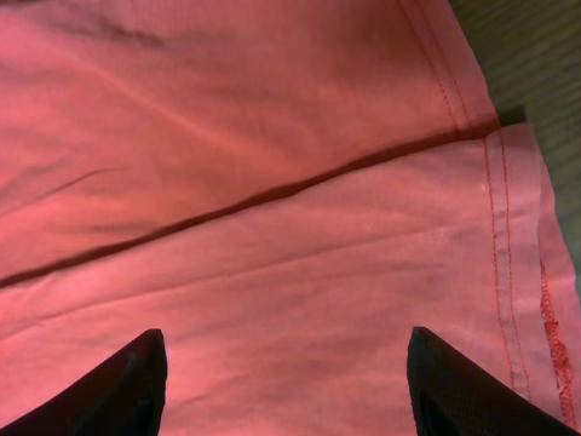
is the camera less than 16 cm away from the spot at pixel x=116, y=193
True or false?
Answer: False
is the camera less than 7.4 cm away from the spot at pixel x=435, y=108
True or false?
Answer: False
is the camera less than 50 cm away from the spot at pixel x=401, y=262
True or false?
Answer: True
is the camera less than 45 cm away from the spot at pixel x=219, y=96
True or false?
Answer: True
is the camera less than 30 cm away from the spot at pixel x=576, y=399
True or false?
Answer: True
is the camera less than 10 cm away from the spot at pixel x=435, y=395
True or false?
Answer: True
